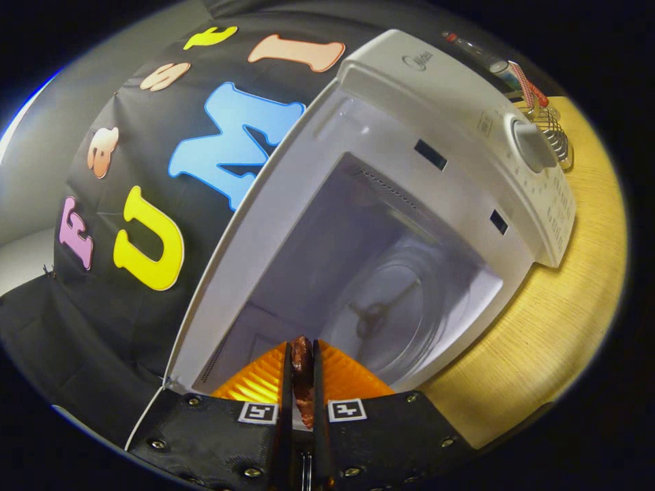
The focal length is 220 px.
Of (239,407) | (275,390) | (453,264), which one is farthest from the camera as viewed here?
(453,264)

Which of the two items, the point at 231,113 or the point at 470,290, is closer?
the point at 470,290

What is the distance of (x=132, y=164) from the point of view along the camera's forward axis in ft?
1.561

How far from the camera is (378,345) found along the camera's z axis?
0.264m

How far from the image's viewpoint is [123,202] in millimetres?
496

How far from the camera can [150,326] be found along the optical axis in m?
0.542

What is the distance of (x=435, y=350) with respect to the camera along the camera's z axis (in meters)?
0.185

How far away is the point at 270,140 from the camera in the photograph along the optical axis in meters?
0.457

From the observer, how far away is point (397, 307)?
0.281 m

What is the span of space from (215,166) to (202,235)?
0.687 feet

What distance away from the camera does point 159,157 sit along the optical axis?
0.474m

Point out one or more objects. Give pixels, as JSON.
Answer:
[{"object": "wooden table", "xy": [562, 307]}, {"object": "glass turntable", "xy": [388, 307]}, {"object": "round knob", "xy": [531, 142]}, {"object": "white microwave", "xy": [439, 129]}, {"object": "black booth wall", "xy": [98, 320]}]

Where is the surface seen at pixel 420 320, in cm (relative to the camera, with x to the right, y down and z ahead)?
(11.1, 9.8, 23.3)

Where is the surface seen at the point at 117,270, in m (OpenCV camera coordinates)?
(-0.733, 0.092, 0.521)

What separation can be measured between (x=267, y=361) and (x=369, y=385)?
55 millimetres

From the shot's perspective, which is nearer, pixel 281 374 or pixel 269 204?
pixel 281 374

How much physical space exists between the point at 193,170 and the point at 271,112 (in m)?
0.265

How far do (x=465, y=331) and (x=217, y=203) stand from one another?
0.569m
